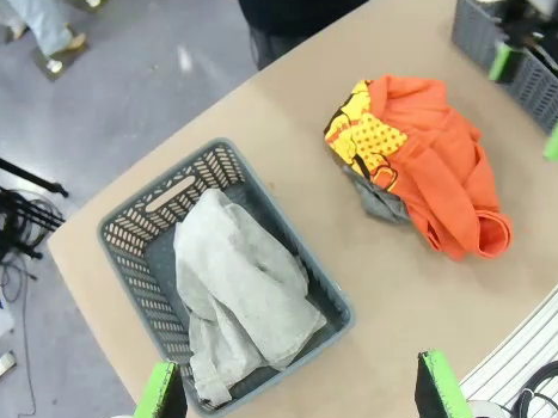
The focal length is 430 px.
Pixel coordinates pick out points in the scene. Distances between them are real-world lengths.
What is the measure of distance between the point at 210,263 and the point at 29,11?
1.812 m

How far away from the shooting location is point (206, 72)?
185.1 centimetres

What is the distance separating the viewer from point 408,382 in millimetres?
555

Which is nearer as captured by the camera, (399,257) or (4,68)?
(399,257)

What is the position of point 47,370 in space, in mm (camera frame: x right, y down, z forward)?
(-970, 661, 1538)

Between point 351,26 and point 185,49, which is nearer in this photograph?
point 351,26

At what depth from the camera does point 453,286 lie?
23.11 inches

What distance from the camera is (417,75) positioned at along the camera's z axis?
701mm

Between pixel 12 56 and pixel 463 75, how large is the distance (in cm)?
250.1

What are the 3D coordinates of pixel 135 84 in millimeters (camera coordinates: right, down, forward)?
(-666, -587, 1897)

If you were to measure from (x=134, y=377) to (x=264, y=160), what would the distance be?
1.314 feet

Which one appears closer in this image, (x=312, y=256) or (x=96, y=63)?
(x=312, y=256)

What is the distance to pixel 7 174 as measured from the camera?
187.0 cm

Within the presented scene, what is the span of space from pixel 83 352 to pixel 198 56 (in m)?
1.375

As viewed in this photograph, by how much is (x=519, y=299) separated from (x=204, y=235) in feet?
1.507

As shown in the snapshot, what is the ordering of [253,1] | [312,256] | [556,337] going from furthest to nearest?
1. [253,1]
2. [556,337]
3. [312,256]

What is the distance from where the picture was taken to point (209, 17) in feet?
6.446

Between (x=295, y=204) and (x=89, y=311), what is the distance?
0.380 m

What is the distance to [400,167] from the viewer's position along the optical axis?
1.921ft

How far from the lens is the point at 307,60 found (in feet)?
2.435

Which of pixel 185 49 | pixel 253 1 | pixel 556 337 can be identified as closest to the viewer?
pixel 556 337

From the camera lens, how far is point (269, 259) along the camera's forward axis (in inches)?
21.98

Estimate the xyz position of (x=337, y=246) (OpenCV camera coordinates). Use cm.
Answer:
(8.6, 5.5, 63.0)
